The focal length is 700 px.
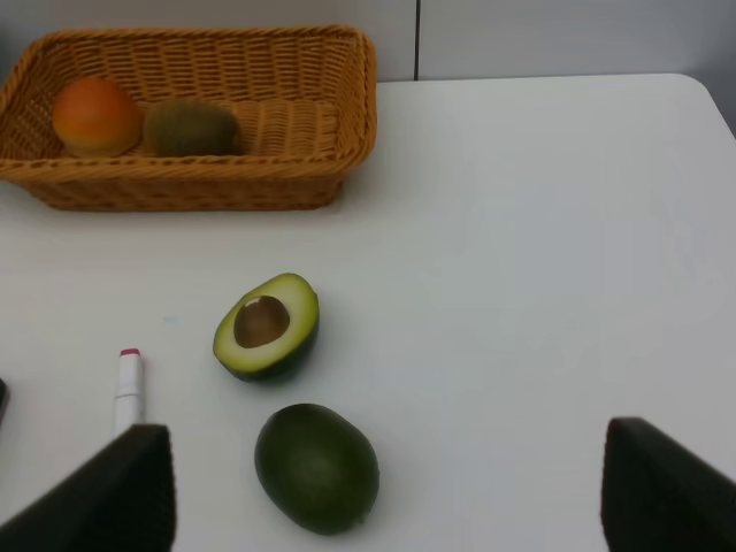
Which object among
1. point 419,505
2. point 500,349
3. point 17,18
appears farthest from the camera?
point 17,18

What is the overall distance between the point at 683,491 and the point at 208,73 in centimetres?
61.4

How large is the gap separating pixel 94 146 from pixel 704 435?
1.625 ft

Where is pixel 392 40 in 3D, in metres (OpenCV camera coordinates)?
(0.020, -0.217, 0.648)

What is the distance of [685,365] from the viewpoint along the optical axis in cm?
46.6

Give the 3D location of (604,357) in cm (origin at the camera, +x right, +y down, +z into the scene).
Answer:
(15.6, 5.3, 47.0)

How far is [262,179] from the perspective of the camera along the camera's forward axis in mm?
486

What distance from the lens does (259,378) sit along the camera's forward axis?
0.43 metres

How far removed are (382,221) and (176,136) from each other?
177mm

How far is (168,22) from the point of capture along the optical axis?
0.63 m

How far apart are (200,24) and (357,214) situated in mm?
236

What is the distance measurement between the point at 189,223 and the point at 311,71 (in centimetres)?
19.1

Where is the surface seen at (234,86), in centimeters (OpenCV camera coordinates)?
(-12.5, -17.5, 64.5)

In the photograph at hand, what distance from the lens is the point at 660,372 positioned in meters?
0.46

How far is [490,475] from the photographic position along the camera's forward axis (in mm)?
413

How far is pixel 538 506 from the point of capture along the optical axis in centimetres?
40.1

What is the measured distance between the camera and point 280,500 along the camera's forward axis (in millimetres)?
364

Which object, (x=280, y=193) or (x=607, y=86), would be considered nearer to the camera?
(x=280, y=193)

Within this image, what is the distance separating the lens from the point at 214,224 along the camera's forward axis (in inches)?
21.59

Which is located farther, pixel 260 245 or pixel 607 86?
pixel 607 86

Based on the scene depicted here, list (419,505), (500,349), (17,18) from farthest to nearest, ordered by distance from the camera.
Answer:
(17,18) → (500,349) → (419,505)

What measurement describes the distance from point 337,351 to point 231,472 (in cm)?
10.5
